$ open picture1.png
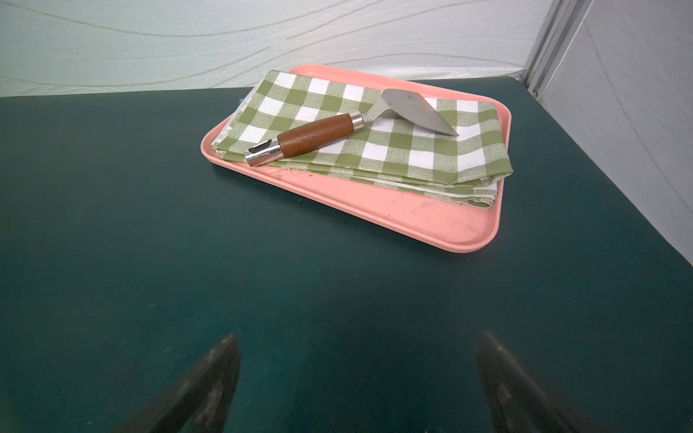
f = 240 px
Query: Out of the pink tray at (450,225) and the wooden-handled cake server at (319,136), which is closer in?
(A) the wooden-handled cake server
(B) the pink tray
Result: B
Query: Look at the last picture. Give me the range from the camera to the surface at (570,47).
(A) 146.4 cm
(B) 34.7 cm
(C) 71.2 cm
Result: B
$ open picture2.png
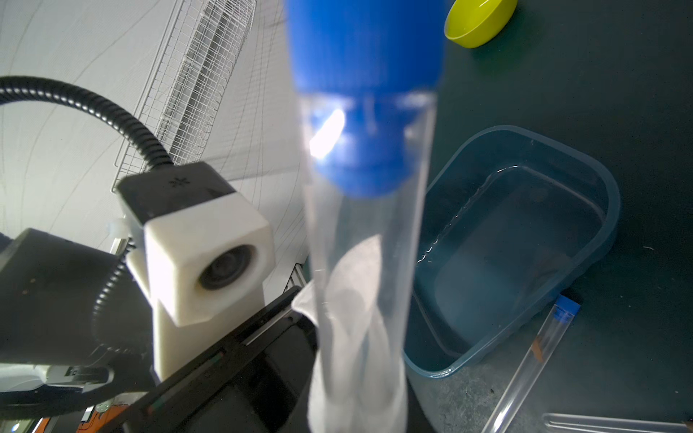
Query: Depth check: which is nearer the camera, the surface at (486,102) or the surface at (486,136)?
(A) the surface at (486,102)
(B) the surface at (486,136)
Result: B
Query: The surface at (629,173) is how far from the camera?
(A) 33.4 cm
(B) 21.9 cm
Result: B
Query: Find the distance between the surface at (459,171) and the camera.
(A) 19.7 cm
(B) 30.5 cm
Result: B
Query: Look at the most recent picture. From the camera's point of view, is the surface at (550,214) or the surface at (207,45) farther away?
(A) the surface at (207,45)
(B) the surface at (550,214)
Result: A
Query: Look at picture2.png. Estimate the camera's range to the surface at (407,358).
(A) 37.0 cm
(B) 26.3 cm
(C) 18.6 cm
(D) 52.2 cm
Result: B
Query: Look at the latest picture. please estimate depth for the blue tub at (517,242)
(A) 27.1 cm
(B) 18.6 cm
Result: A
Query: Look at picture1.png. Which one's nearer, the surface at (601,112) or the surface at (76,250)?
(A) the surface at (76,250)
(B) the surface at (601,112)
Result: A
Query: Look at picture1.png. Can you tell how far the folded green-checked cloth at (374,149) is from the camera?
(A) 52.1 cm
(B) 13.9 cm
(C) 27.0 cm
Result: C
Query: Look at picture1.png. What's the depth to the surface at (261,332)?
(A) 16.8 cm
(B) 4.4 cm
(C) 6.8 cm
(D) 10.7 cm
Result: A
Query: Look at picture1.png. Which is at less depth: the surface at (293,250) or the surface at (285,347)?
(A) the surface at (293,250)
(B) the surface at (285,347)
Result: B
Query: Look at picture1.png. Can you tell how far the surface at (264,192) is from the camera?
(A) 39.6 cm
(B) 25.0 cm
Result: B
